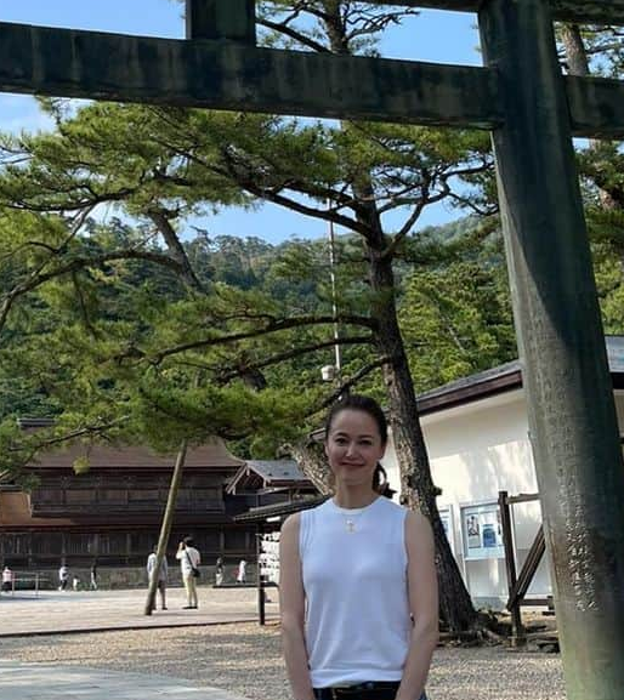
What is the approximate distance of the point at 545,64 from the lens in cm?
640

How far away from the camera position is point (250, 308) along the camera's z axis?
13.8m

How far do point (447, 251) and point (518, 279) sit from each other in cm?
828

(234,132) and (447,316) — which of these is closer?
(234,132)

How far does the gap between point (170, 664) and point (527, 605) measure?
7.06m

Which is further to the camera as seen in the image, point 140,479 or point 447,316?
point 140,479

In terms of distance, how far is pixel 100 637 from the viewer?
16.8m

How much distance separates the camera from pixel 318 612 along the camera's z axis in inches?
106

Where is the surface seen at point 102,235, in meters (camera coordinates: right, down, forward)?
(-2.72, -1.49, 14.30)

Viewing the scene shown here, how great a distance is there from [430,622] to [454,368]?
2335 centimetres

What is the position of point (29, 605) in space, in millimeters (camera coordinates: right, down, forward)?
(-6496, 5891, 25428)

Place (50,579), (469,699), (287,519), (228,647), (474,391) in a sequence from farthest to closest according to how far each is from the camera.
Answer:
1. (50,579)
2. (474,391)
3. (228,647)
4. (469,699)
5. (287,519)

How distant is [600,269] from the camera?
19187 millimetres

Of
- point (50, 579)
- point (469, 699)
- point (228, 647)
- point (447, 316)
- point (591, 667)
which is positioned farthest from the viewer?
point (50, 579)

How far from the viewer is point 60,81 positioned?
18.2 feet

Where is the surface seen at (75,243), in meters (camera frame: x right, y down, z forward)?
(-2.96, -1.34, 13.76)

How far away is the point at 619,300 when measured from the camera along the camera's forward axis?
2688cm

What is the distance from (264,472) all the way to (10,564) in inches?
551

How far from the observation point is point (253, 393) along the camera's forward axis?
12993 mm

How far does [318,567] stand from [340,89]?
12.9 ft

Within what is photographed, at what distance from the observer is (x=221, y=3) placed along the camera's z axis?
5.98 m

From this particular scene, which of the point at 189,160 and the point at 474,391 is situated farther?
the point at 474,391

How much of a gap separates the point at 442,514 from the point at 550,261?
49.6 ft
